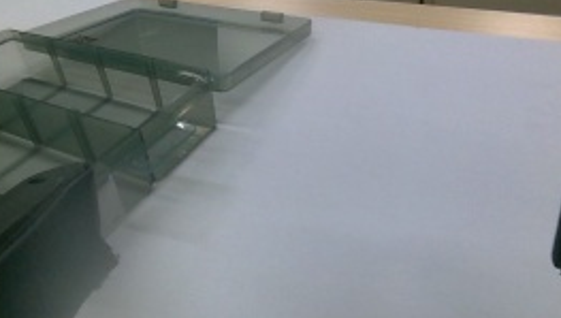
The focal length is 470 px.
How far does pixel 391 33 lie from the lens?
386mm

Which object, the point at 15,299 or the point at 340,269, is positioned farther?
the point at 340,269

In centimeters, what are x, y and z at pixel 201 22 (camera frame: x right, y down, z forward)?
(-7.4, -12.8, 43.3)

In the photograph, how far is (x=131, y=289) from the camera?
209 millimetres

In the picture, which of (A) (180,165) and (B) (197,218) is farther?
(A) (180,165)

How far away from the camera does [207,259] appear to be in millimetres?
219

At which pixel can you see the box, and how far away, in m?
[33,120], 0.281 m

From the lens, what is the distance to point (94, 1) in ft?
1.651

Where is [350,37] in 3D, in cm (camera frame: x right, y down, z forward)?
(5.9, -10.2, 38.5)

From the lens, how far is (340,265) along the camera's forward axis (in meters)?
0.210

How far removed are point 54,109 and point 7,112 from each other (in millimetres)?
52

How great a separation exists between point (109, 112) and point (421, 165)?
212 millimetres

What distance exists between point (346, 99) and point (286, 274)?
0.146 m

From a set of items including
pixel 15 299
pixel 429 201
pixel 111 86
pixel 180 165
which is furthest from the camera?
pixel 111 86

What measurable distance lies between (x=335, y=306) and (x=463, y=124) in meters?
0.149

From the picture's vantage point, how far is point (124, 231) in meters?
0.236

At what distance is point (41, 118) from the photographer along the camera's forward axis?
0.903ft

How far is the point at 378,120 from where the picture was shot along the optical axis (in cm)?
29.2
